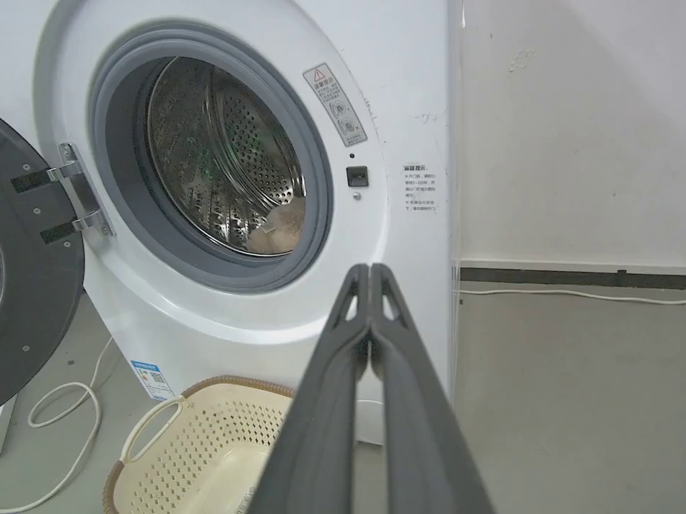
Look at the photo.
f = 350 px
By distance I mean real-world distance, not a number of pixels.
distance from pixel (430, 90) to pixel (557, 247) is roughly 72 cm
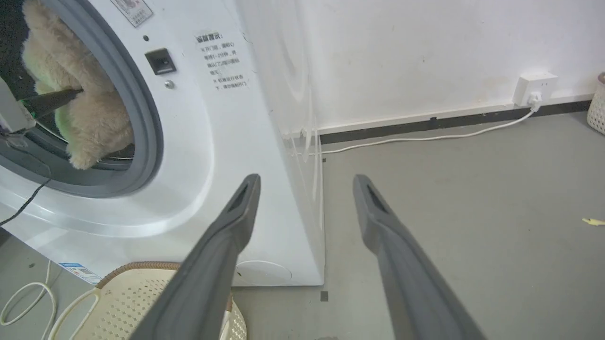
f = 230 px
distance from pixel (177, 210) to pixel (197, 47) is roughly 26 cm
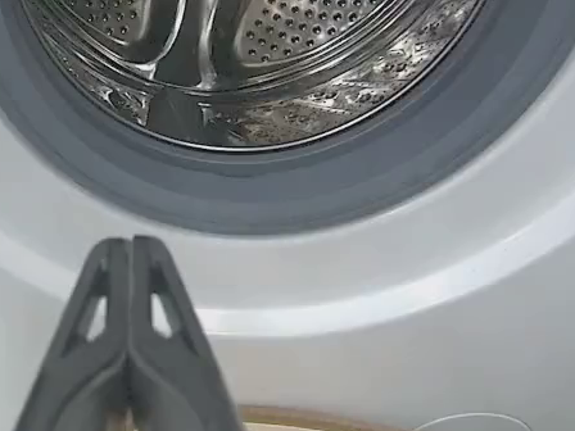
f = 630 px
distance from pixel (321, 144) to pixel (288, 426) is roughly 23 cm
